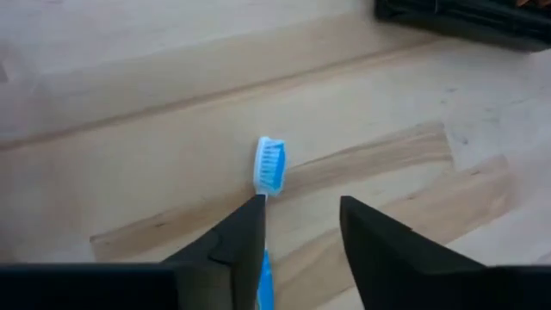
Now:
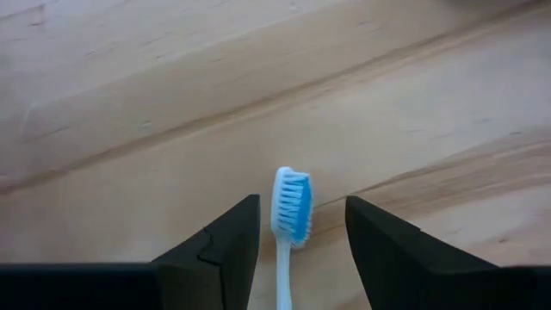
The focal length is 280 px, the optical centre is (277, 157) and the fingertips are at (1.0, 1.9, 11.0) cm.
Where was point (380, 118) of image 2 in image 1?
[331, 107]
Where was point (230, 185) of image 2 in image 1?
[219, 148]
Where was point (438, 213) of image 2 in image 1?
[369, 179]
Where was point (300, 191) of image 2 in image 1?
[277, 153]
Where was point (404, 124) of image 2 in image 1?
[347, 113]
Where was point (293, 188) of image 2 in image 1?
[272, 151]
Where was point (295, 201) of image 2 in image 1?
[273, 160]
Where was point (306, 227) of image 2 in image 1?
[280, 180]
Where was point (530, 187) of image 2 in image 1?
[428, 162]
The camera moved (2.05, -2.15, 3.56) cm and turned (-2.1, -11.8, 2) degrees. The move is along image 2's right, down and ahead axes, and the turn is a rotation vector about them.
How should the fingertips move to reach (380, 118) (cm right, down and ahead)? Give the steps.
In image 1: (331, 107)
Lens distortion: small
Without the rotation = (331, 107) rotated by (2.1, 11.8, -2) degrees = (393, 90)
Shift in y = 90 - 118 = -28 px
Pixels from centre = 90 - 157 = -67 px
Depth = (focal length · move down - pixels from centre · move ahead) / shift = (280 · (-2.15) - (-67) · 3.56) / (-28) = (-602 - (-238.52)) / (-28) = -363.48 / (-28) = 13.0 cm
Right of the camera = (x - centre x) · depth / focal length = (380 - 277) · 13.0 / 280 = 4.8 cm
Down from the camera = (y - centre y) · depth / focal length = (118 - 157) · 13.0 / 280 = -1.8 cm
From the fingertips = (right, down, depth) - fingertips = (4.8, -1.8, 13.0) - (1.0, 1.9, 11.0) = (3.8, -3.7, 2.0) cm
Between the fingers? no
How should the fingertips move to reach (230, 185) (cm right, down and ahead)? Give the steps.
In image 1: (219, 148)
Lens distortion: small
Without the rotation = (219, 148) rotated by (2.1, 11.8, -2) degrees = (277, 139)
Shift in x = 277 - 230 = 47 px
Pixels from centre = 277 - 277 = 0 px
Depth = (focal length · move right - pixels from centre · move ahead) / shift = (280 · 2.05 - 0 · 3.56) / 47 = (574 - 0) / 47 = 574 / 47 = 12.2 cm
Right of the camera = (x - centre x) · depth / focal length = (230 - 277) · 12.2 / 280 = -2.0 cm
Down from the camera = (y - centre y) · depth / focal length = (185 - 157) · 12.2 / 280 = 1.2 cm
From the fingertips = (right, down, depth) - fingertips = (-2.0, 1.2, 12.2) - (1.0, 1.9, 11.0) = (-3.0, -0.7, 1.2) cm
Between the fingers? maybe
